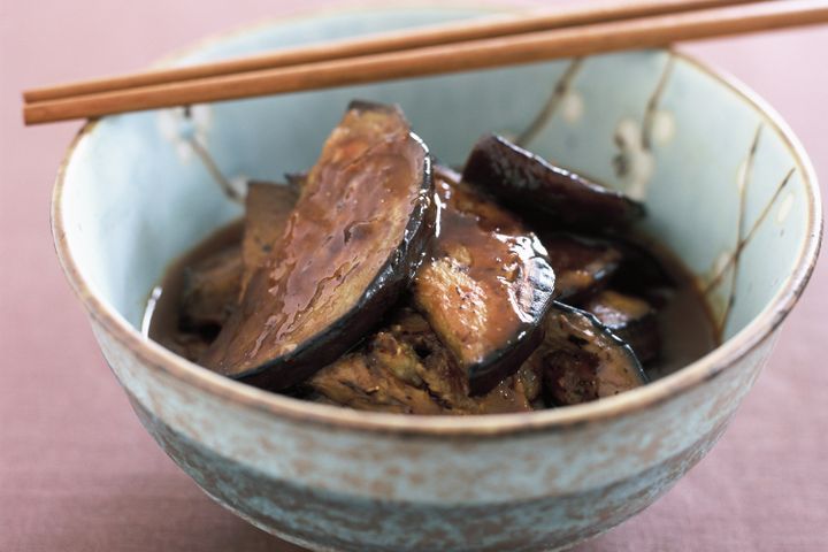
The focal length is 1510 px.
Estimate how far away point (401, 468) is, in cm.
23.3
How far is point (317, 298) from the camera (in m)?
0.270
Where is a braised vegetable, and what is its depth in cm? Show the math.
Location: (335, 254)
Edge pixels: (254, 383), (408, 128)
Span in pixels = √((408 - 254)² + (383 - 128)²) = 298 px
Actual span ≈ 5.5 cm
Depth = focal length · actual span / span in pixels = 1510 · 5.5 / 298 = 27.9 cm
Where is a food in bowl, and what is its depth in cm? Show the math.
Location: (432, 281)
Edge pixels: (170, 271), (699, 294)
Span in pixels = √((699 - 170)² + (294 - 271)²) = 529 px
Actual span ≈ 9.7 cm
Depth = focal length · actual span / span in pixels = 1510 · 9.7 / 529 = 27.7 cm
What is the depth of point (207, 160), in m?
0.349
